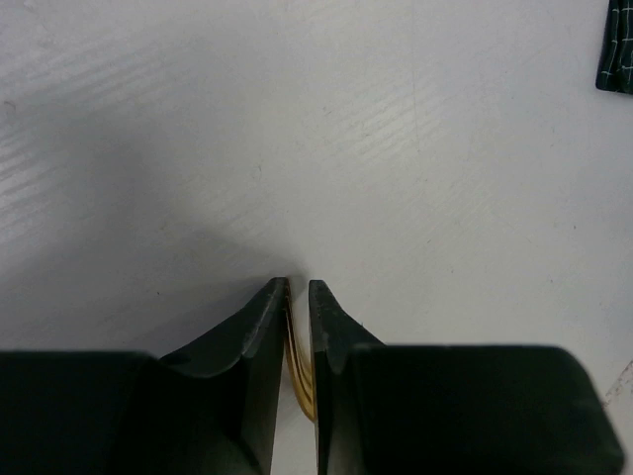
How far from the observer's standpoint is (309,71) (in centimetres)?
13.9

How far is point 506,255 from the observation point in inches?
8.83

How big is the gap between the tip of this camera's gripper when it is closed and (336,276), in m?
0.022

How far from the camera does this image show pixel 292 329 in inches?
6.17

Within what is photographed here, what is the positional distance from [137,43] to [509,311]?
237 mm

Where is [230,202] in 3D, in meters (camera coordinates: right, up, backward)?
(-0.028, 0.014, -0.135)

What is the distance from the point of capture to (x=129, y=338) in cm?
12.7

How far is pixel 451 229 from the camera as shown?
19.5 cm

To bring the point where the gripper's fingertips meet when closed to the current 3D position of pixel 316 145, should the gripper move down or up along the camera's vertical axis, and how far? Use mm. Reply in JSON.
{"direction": "up", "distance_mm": 54}

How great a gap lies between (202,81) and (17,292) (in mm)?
83

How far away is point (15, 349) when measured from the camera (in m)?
0.111

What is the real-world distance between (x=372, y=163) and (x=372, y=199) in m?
0.015

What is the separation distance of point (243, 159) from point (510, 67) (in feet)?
0.490

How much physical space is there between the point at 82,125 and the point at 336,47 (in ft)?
0.297

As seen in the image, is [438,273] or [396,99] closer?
[396,99]

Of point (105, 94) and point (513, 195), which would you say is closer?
point (105, 94)

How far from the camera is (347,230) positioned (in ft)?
0.533

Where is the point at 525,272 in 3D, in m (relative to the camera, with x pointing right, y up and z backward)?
(0.132, -0.018, -0.239)

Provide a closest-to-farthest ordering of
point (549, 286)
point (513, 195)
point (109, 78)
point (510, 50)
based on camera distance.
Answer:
point (109, 78)
point (510, 50)
point (513, 195)
point (549, 286)

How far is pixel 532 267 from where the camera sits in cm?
24.1

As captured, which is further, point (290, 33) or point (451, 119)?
point (451, 119)

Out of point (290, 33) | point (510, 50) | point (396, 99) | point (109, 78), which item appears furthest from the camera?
point (510, 50)

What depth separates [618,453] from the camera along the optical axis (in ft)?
0.096

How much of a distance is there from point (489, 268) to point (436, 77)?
0.361 feet

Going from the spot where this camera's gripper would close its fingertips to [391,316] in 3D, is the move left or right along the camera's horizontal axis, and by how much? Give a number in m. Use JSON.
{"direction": "right", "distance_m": 0.043}

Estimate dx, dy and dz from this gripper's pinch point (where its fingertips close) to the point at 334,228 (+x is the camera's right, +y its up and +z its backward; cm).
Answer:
(1.5, 2.3, -1.0)

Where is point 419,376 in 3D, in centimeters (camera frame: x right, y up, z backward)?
(0.9, -1.1, -3.2)
